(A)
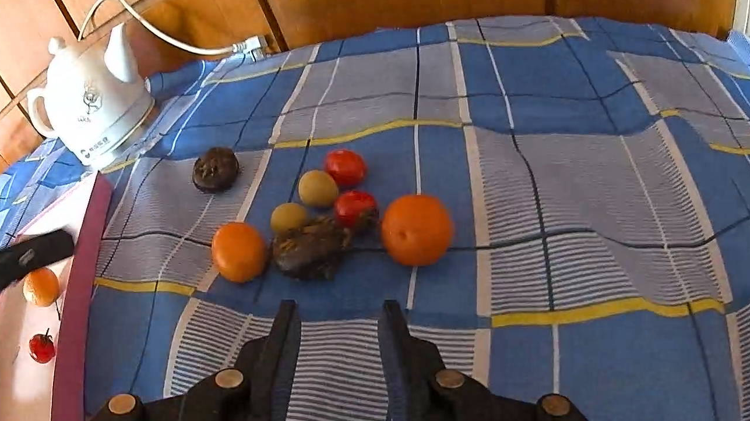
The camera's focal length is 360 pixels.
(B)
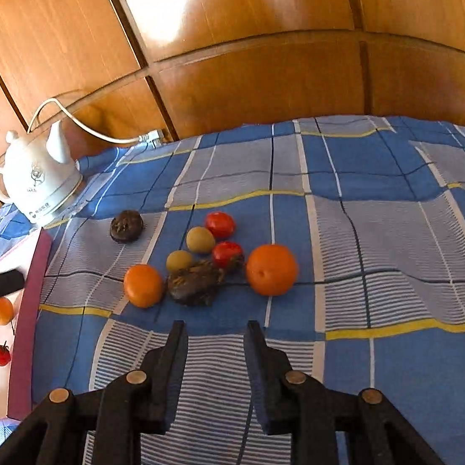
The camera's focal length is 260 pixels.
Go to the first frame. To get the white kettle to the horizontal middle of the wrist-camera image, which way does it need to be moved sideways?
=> right
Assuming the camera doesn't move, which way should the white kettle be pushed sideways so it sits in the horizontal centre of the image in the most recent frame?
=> right
